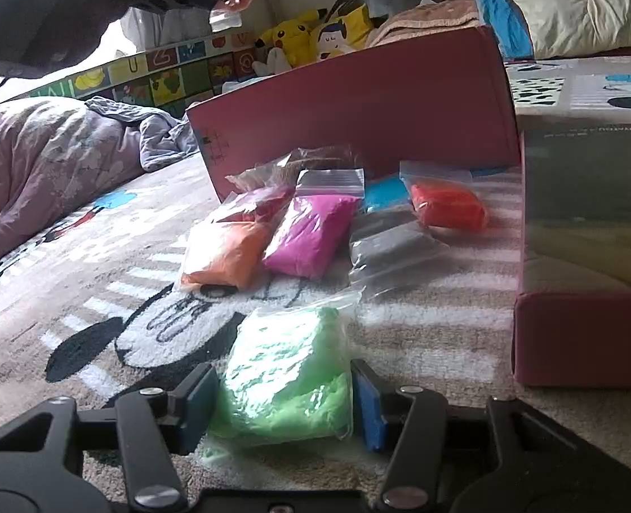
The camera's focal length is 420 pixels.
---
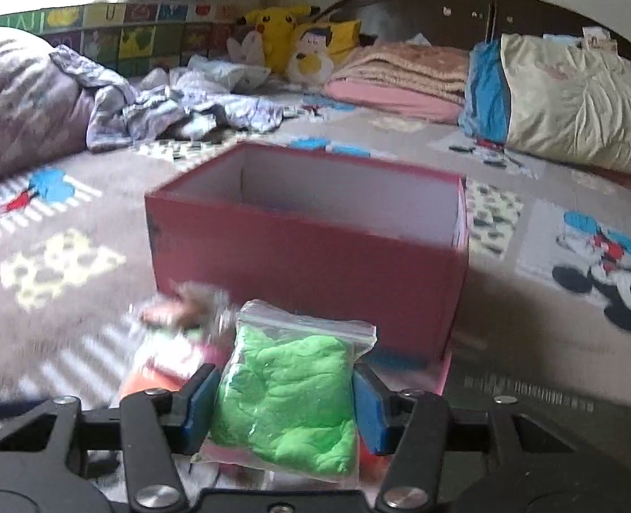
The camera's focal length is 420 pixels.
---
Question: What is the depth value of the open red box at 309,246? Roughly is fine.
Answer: roughly 32 cm

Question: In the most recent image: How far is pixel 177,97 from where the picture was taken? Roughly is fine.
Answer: roughly 101 cm

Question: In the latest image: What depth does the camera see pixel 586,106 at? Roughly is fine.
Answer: roughly 101 cm

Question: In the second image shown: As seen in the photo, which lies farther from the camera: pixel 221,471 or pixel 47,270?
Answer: pixel 47,270

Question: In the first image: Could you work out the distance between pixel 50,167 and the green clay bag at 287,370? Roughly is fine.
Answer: roughly 92 cm

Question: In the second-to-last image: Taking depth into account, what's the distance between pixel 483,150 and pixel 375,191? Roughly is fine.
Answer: roughly 10 cm

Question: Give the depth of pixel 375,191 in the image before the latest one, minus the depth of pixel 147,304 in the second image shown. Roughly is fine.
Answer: -12 cm

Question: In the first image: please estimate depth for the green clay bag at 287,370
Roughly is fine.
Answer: roughly 12 cm

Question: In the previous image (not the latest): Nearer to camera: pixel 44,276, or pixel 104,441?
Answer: pixel 104,441

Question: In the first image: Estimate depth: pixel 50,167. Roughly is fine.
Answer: roughly 80 cm

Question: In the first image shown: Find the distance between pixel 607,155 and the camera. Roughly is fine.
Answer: roughly 18 cm

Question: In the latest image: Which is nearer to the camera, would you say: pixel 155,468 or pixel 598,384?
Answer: pixel 155,468

